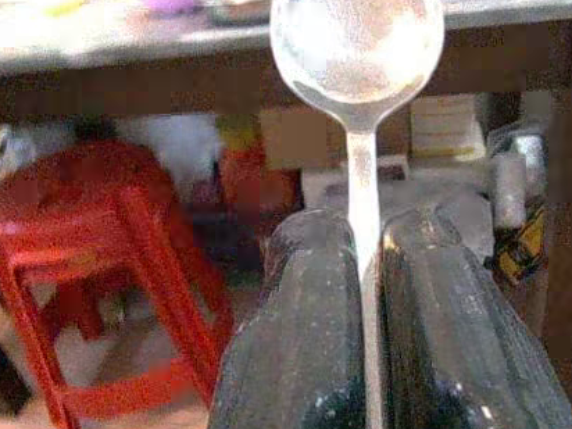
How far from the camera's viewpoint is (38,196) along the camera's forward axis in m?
0.950

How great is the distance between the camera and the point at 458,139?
117.9cm

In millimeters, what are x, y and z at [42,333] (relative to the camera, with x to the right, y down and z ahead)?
(-408, 200, 974)

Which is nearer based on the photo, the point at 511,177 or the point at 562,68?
the point at 562,68

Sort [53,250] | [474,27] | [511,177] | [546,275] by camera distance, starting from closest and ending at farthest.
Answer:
[474,27]
[546,275]
[53,250]
[511,177]

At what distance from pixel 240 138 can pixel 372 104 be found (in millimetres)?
1161

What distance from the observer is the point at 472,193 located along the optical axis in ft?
3.613

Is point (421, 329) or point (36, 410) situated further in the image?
point (36, 410)

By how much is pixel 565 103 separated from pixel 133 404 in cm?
84.2

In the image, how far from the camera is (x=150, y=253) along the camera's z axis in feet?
3.066

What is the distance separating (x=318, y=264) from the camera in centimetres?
7.7

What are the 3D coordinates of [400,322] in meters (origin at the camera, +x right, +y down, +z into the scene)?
(0.015, 0.014, 0.072)

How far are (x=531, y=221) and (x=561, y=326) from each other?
35.2cm

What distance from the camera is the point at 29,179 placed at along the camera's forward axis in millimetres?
1001

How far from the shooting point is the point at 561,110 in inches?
23.51

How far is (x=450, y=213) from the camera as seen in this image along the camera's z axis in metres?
1.053

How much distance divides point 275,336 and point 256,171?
47.10 inches

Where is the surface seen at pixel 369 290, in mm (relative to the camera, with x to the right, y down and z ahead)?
(13, 12, 90)

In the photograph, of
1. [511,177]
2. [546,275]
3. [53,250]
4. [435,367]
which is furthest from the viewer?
[511,177]

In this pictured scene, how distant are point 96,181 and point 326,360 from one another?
953mm

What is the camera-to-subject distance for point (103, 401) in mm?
1000

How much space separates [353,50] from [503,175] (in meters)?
1.064
